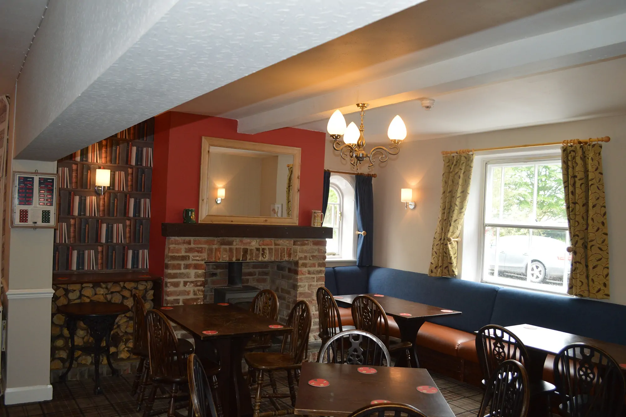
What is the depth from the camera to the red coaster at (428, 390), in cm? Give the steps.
Edges: (416, 389), (438, 389)
Real span across the view ~ 10.8 cm
Span in pixels = 438 - 416 = 22 px
Focal length ~ 500 px
Depth = focal length * real span / span in pixels = 500 * 10.8 / 22 = 245.5 cm
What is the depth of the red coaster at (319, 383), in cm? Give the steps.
Edges: (307, 382), (329, 382)
Real span across the view ~ 10.7 cm
Span in pixels = 329 - 307 = 22 px
Depth = focal length * real span / span in pixels = 500 * 10.7 / 22 = 243.2 cm
